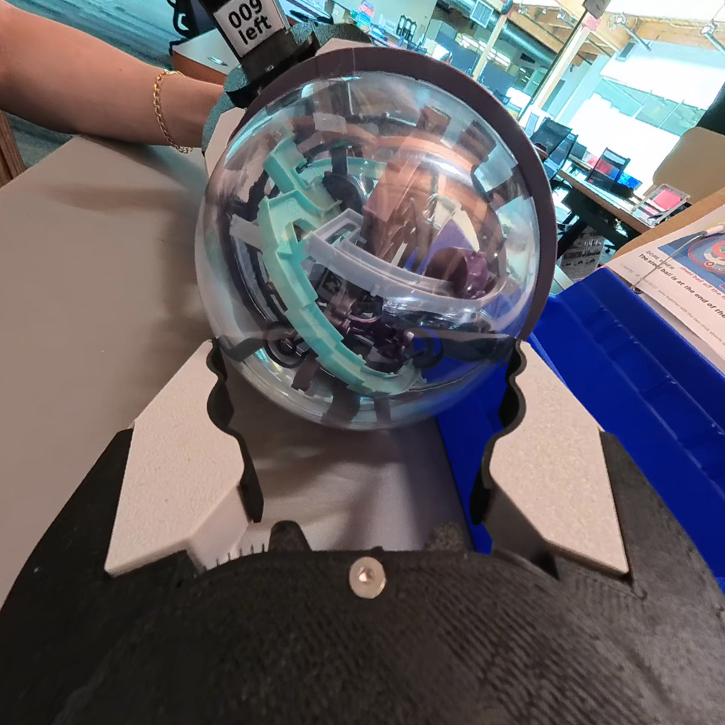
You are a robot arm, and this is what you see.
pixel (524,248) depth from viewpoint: 119 millimetres
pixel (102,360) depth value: 173 millimetres
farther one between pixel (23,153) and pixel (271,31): pixel (23,153)
